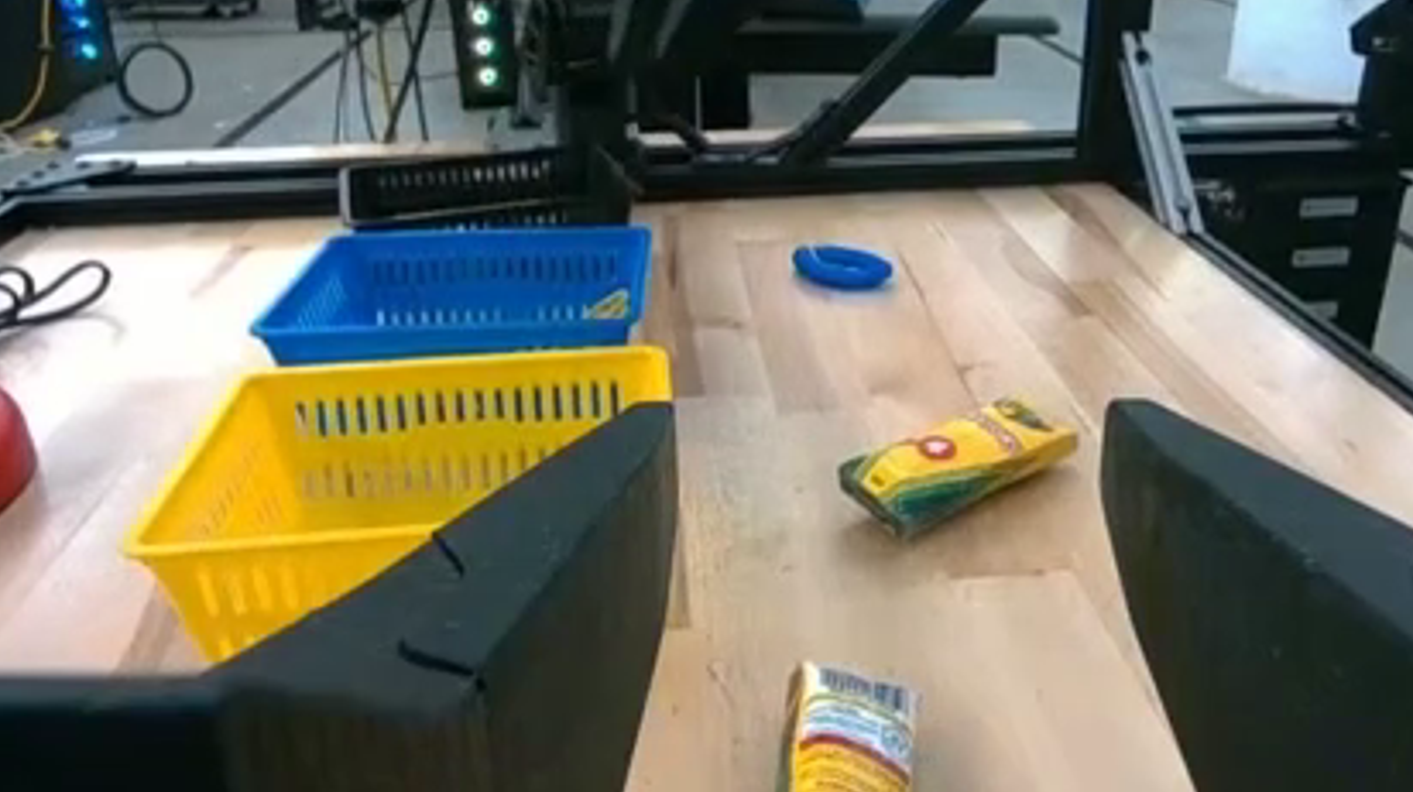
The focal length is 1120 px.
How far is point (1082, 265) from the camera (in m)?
0.646
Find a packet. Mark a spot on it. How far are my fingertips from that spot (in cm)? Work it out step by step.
Where the fingertips would meet: at (901, 442), depth ≈ 11.0 cm
Packet: at (848, 769), depth ≈ 26.8 cm
Forward = object depth - fingertip depth = 26.8 - 11.0 = 15.8 cm
Right of the fingertips ≈ 0.2 cm
Down from the fingertips ≈ 10.8 cm
Total distance = √(forward² + right² + down²) = √(15.8² + 0.2² + 10.8²) = 19.1 cm
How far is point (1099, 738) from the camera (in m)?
0.309
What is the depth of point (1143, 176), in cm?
77.9
